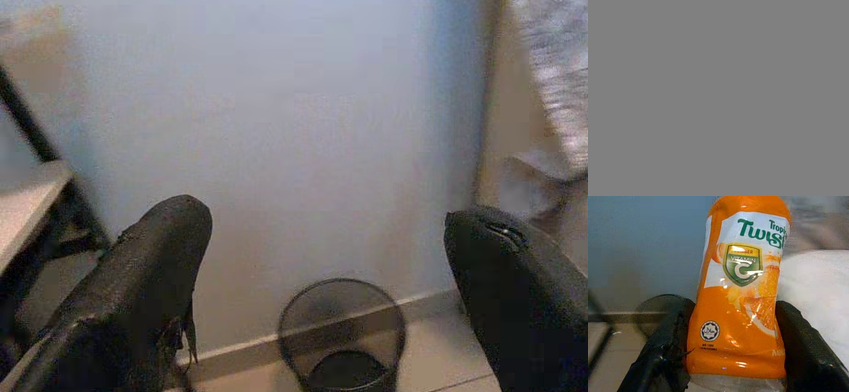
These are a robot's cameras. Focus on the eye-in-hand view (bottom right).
Find the distance between the crinkly plastic orange-label bottle at column 740, row 289 and the camera. Report lengths in inches.
Its depth is about 3.0 inches.
depth from camera for the spot at pixel column 761, row 305
Report lengths in inches.
I'd estimate 2.9 inches.
how far away is the spot at pixel column 777, row 234 from the camera in this shot
Report lengths in inches.
Somewhere near 3.5 inches.
How far is the spot at pixel column 708, row 344 from me, looking through this camera? Report lengths in inches.
About 2.6 inches from the camera.
How far from the camera would you say the spot at pixel column 764, row 319 is? Report lengths in inches.
2.8 inches, roughly.
What distance is the spot at pixel column 783, row 342 from the camera at? Report lengths in inches.
2.9 inches or so.
